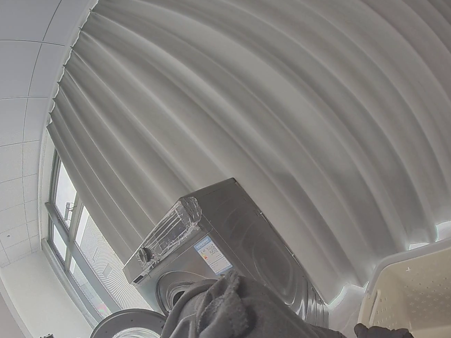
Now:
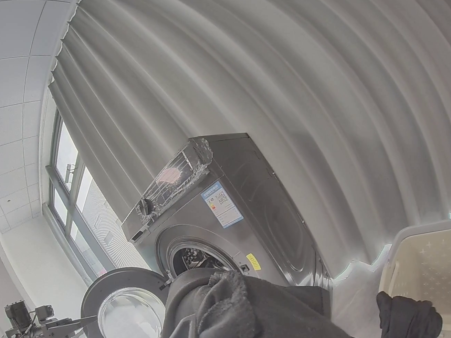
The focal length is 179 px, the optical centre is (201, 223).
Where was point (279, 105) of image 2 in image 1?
[262, 149]
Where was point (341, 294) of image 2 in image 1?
[336, 318]
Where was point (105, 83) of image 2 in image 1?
[101, 129]
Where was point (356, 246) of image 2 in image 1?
[347, 271]
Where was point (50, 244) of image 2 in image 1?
[50, 280]
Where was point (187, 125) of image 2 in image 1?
[180, 170]
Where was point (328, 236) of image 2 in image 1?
[318, 266]
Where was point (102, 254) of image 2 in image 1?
[101, 288]
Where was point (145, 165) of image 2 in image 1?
[142, 208]
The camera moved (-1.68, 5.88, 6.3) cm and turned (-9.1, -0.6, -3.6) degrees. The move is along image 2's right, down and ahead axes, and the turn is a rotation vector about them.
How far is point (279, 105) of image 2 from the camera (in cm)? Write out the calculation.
Match in image 1: (262, 149)
Lens distortion: too large to triangulate
Depth ~ 60.2 cm
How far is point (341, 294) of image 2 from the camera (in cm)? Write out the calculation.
Match in image 1: (336, 318)
Lens distortion: too large to triangulate
Depth ~ 65.7 cm
